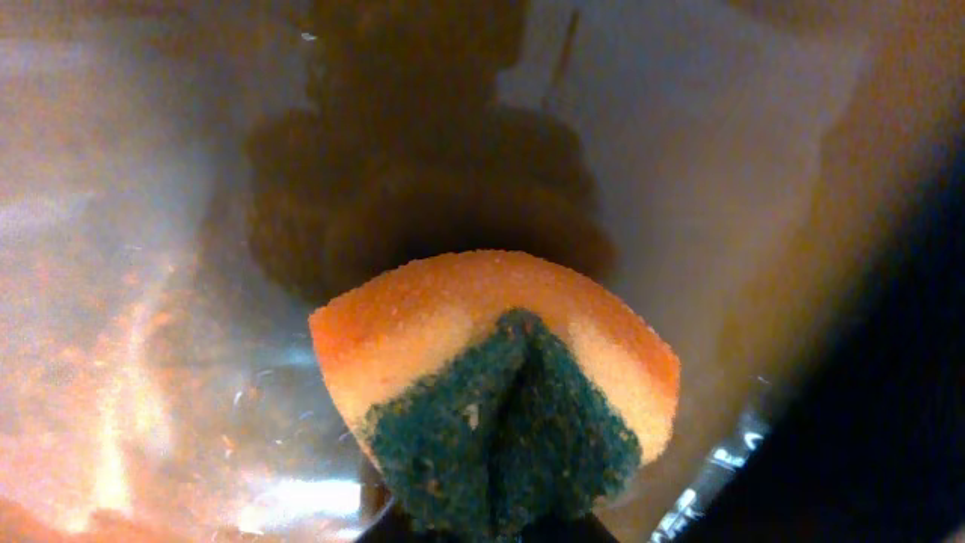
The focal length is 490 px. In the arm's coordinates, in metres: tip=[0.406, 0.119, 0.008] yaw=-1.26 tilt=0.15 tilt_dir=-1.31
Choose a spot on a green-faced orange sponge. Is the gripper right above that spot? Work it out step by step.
Green-faced orange sponge: at (501, 374)
Going straight down, the gripper lands at: (473, 406)
Offset right in the picture ≈ 0.000 m
Offset up in the picture ≈ 0.032 m
Picture right, in the arm's axes = (cos(yaw), sin(yaw)) = (cos(-1.26), sin(-1.26)) = (0.306, -0.952)
Picture up, in the arm's axes = (-sin(yaw), cos(yaw)) = (0.952, 0.306)
Move = offset right × picture right + offset up × picture up = 0.000 × (0.306, -0.952) + 0.032 × (0.952, 0.306) = (0.030, 0.010) m
New position = tip + move = (0.406, 0.119) + (0.030, 0.010) = (0.436, 0.129) m
Distance to move = √(0.030² + 0.010²) = 0.032 m
Lined up (within 0.02 m)? 0.032 ≥ 0.02, so no
